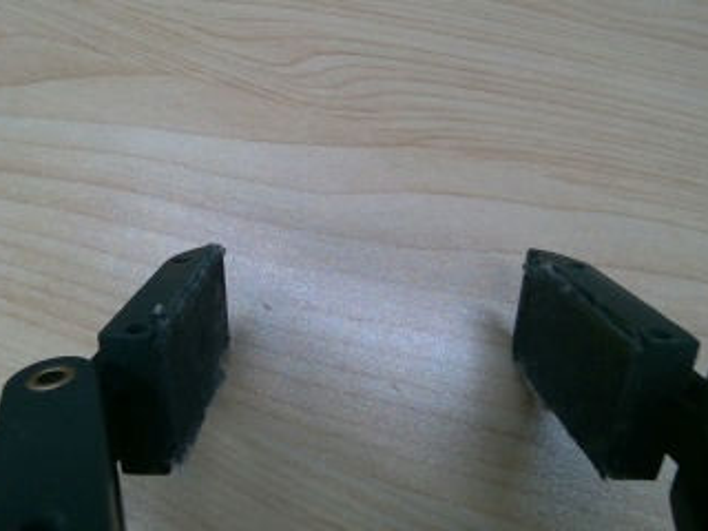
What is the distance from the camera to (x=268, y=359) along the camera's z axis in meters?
0.142

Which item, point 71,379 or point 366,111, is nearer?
point 71,379

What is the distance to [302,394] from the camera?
5.45 inches

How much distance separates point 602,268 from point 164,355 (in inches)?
5.26

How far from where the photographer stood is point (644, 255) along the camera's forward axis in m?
0.154

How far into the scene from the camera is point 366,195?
0.163 metres

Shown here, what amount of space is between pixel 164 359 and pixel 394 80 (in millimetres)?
147

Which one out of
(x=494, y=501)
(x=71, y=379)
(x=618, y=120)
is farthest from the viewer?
(x=618, y=120)

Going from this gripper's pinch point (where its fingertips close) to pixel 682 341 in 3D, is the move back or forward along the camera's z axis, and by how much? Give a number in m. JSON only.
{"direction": "back", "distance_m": 0.043}

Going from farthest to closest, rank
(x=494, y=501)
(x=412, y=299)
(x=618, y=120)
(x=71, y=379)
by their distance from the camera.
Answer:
(x=618, y=120), (x=412, y=299), (x=494, y=501), (x=71, y=379)

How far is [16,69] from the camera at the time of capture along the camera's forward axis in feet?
0.619

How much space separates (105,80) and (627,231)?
0.652ft

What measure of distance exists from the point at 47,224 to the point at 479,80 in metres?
0.164

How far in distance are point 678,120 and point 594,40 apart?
0.046m

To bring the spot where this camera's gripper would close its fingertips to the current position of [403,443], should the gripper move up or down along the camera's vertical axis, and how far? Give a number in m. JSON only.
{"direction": "down", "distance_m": 0.043}

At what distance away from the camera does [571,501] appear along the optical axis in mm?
128

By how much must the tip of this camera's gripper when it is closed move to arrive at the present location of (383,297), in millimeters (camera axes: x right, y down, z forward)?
(5, 3, 37)

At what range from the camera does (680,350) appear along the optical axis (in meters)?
0.070

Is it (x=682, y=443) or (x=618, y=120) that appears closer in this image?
(x=682, y=443)

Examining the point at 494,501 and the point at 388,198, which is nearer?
the point at 494,501

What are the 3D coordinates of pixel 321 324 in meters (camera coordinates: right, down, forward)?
(-0.010, 0.018, 0.146)

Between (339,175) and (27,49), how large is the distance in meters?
0.146

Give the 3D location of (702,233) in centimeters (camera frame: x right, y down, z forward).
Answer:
(11.1, -1.0, 15.7)

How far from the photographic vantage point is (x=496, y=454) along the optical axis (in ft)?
0.435

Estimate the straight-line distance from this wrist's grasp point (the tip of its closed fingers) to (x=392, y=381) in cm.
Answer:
3.9

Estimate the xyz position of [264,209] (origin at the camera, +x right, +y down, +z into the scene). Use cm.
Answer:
(-3.0, -1.9, 16.2)

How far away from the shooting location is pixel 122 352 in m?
0.069
